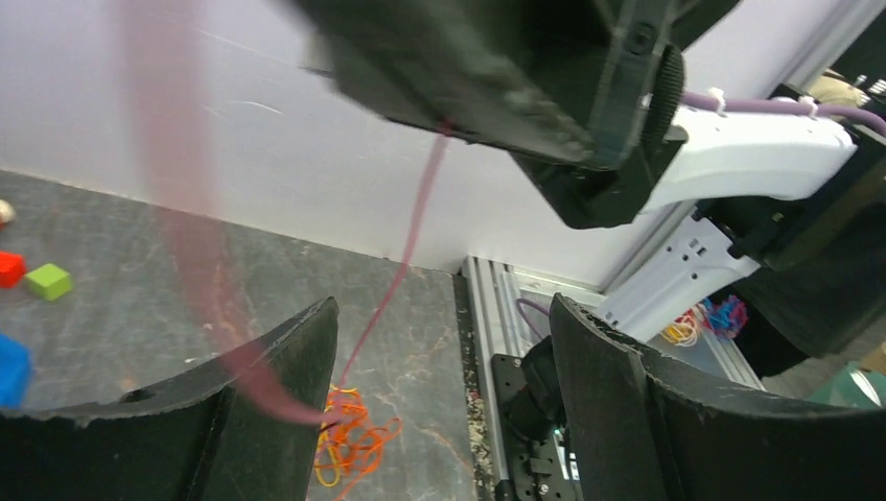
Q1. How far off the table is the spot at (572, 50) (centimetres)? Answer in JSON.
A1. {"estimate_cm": 46.0}

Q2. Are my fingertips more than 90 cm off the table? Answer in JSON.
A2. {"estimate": false}

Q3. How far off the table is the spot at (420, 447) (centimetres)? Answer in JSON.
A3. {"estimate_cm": 0.0}

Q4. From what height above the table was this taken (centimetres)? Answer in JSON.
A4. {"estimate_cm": 47.5}

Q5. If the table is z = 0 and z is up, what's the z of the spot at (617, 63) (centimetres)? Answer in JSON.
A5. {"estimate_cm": 46.1}

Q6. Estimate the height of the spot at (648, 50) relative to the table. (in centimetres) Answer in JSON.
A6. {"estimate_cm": 46.5}

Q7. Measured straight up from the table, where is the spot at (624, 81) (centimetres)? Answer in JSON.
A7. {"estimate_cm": 45.9}

